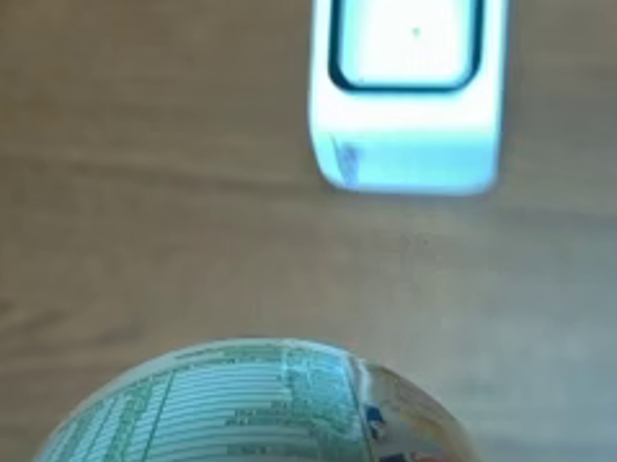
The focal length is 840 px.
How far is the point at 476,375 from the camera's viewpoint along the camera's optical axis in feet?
1.328

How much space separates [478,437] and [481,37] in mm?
184

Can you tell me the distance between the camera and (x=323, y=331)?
42.7 centimetres

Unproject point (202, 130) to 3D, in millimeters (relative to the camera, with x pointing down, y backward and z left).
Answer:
(-58, -484, 61)

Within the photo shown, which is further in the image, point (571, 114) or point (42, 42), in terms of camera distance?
point (42, 42)

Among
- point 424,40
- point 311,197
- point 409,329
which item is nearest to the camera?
point 424,40

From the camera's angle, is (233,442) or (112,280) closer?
(233,442)

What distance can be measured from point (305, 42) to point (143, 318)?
0.601 ft

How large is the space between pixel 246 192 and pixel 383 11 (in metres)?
0.127

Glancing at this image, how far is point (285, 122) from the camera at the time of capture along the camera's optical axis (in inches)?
18.64

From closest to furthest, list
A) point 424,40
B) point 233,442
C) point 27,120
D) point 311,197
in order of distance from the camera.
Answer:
1. point 233,442
2. point 424,40
3. point 311,197
4. point 27,120

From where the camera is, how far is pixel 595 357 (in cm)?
39.6

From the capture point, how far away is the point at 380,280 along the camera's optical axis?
43.1 cm

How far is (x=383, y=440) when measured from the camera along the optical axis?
3.23 inches

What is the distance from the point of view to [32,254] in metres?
0.479

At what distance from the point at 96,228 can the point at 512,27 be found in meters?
0.256

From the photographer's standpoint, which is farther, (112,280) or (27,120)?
(27,120)

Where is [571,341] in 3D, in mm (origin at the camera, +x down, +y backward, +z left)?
(53, -401, -124)

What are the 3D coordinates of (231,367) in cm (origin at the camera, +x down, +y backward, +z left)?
(1.6, -9.5, 0.9)

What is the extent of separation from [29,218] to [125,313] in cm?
9.0

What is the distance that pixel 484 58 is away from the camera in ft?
1.258

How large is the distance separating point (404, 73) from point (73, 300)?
0.220 m

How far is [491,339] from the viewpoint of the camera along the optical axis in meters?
0.409
